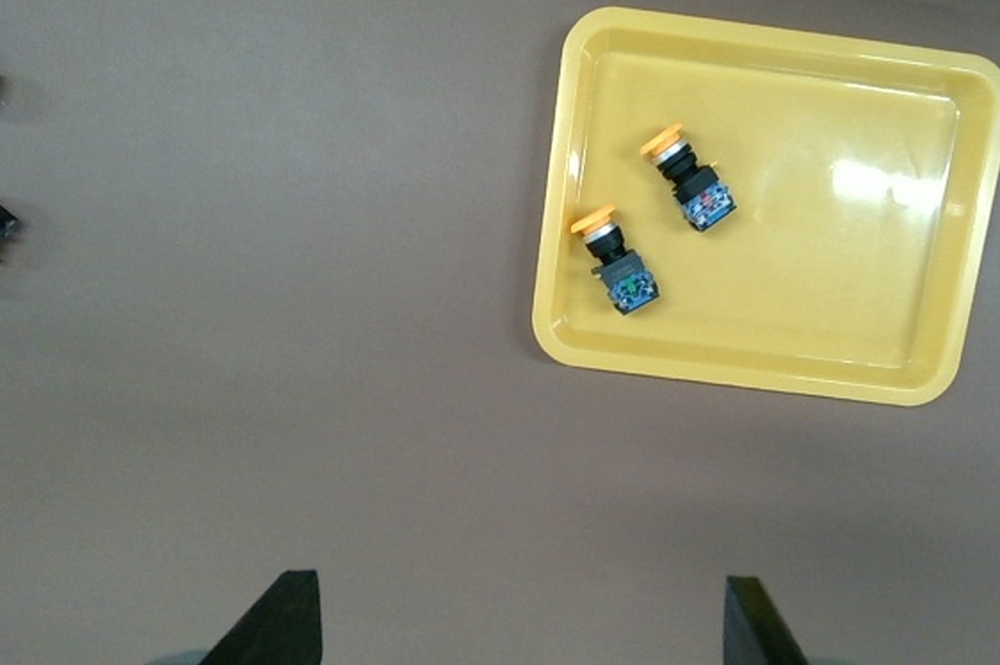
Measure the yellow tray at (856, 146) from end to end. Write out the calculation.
True size ≈ 33.5 cm
Edge pixels: (548, 180), (983, 235)
Size in pixels = √((983 - 548)² + (235 - 180)²) = 438 px
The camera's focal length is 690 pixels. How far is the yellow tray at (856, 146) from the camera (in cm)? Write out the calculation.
Depth = focal length · true size / size in pixels = 690 · 33.5 / 438 = 52.8 cm
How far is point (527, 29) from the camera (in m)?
0.52
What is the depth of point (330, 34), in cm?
52.3
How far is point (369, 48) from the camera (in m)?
0.52
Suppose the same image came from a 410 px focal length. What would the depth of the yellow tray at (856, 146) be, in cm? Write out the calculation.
Depth = focal length · true size / size in pixels = 410 · 33.5 / 438 = 31.4 cm
